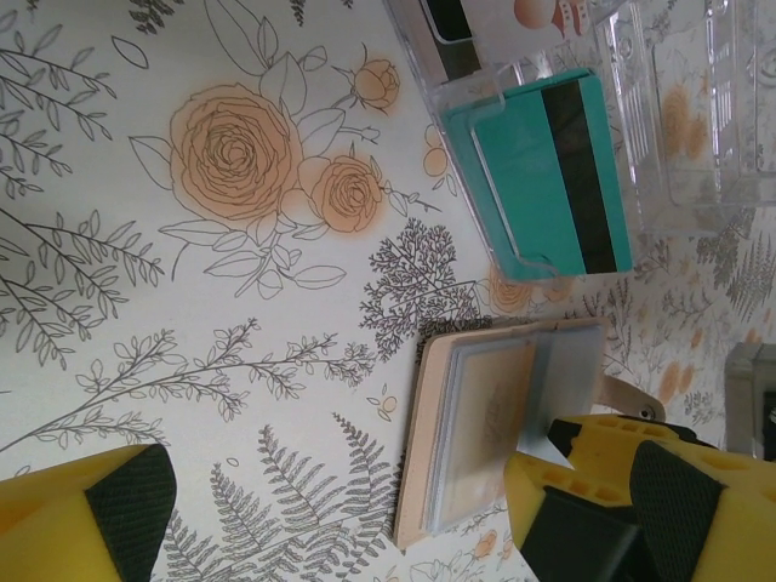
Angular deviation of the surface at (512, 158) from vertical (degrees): 22
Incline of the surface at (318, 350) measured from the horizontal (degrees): 0
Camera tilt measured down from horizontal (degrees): 50
